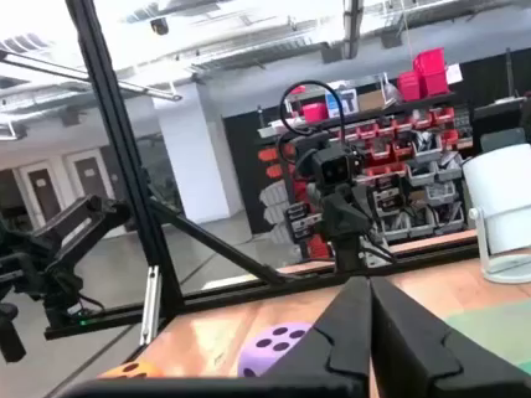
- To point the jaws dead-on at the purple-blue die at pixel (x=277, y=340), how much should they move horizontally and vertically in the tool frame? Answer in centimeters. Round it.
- left: 6 cm, down: 20 cm
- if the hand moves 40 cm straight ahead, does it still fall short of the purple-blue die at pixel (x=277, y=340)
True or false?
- false
